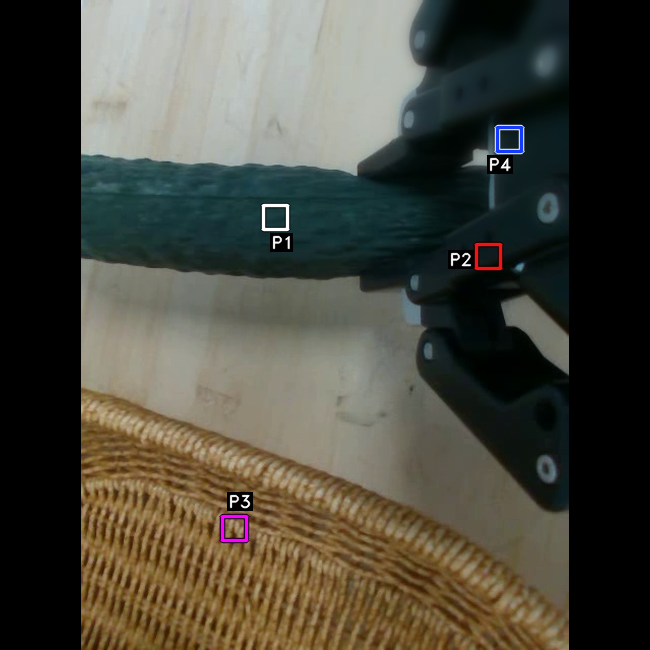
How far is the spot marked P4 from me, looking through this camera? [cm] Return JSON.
{"value_cm": 11.3}
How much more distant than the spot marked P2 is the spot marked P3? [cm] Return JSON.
{"value_cm": 14.9}
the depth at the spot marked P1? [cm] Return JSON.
{"value_cm": 18.1}
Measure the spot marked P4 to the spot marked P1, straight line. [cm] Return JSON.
{"value_cm": 8.3}
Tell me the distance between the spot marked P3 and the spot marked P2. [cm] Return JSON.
{"value_cm": 19.1}
